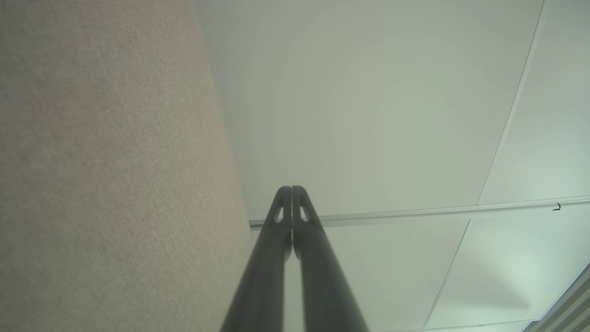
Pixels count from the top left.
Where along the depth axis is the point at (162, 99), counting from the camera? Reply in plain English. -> Relative to the camera, the point at (162, 99) sits at a depth of 225 millimetres.
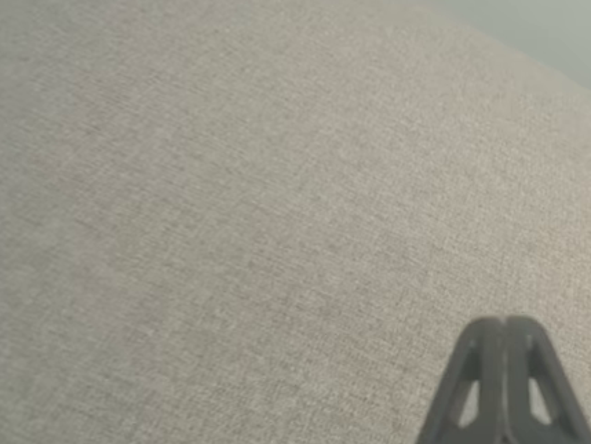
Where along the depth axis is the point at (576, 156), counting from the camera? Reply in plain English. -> Relative to the camera, the point at (576, 156) sits at a depth of 335 millimetres.
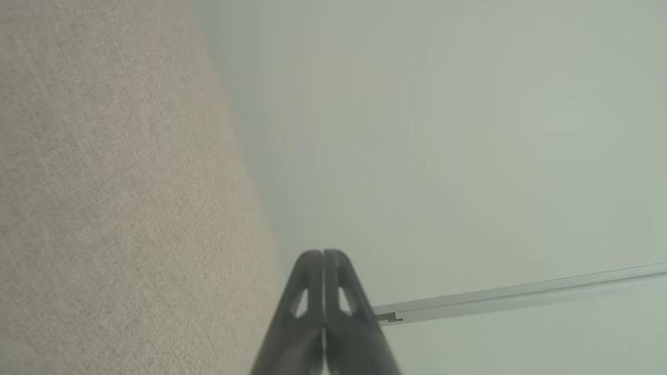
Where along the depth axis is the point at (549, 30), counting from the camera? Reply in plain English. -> Relative to the camera, the point at (549, 30) sits at a depth of 537 millimetres.
